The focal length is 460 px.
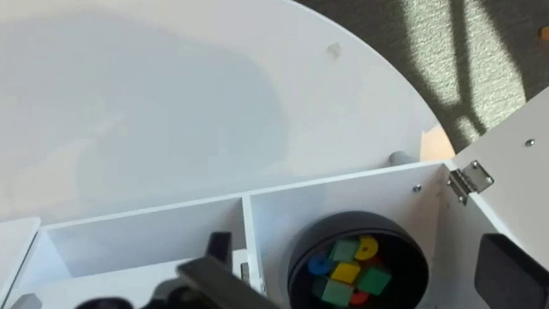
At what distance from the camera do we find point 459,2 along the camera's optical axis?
3.506 ft

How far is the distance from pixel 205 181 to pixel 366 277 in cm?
24.3

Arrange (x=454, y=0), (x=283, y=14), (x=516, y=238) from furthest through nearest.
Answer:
(x=454, y=0)
(x=283, y=14)
(x=516, y=238)

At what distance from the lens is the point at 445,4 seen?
106.7cm

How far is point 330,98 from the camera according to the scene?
0.58 m

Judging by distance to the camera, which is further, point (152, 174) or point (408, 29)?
point (408, 29)

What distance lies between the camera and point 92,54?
0.52 metres

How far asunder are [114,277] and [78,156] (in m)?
0.19

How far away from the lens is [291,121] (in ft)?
1.93

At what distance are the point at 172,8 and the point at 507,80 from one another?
3.157ft

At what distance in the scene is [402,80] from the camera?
583 mm

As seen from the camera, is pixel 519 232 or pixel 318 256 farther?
pixel 318 256

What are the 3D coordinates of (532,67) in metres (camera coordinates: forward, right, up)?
(1.164, 0.638, 0.214)

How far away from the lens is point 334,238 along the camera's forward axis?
0.53 meters

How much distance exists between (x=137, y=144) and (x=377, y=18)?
70.2 cm

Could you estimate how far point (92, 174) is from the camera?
585 mm

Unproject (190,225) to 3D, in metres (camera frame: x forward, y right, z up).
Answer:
(0.550, -0.102, -0.086)
